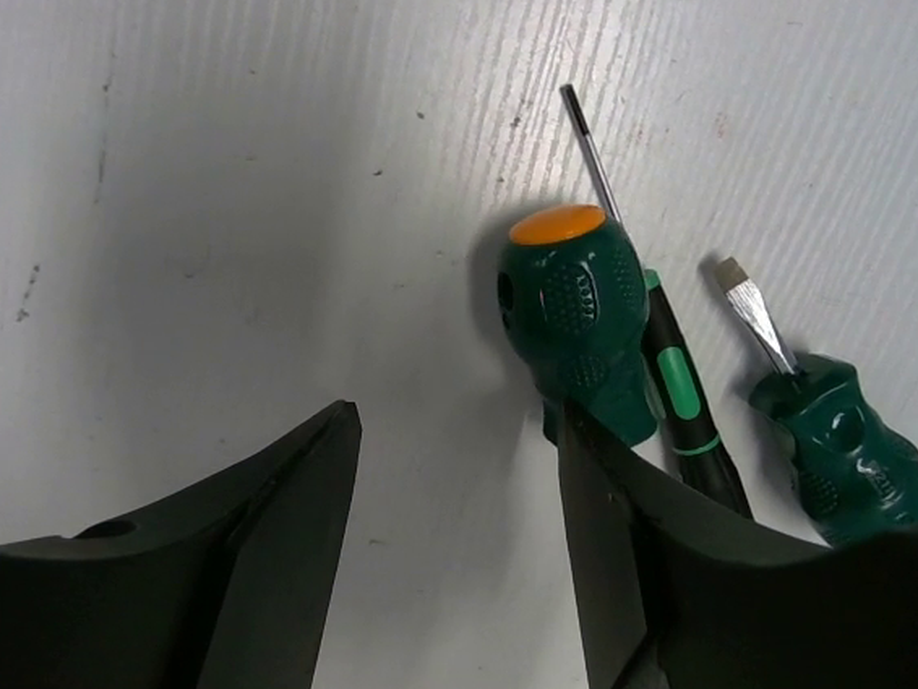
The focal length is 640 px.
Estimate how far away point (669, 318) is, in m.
0.16
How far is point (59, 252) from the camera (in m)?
0.15
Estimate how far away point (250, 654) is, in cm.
8.4
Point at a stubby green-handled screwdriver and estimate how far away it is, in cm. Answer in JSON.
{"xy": [862, 483], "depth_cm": 16.1}
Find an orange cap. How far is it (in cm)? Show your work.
Location: (555, 224)
Edge pixels: (509, 236), (604, 212)
Size in pixels = sqrt((604 - 509)^2 + (236 - 212)^2) = 98 px
Real size ≈ 2.2 cm
Distance = focal length * real size / size in pixels = 640 * 2.2 / 98 = 14.4 cm
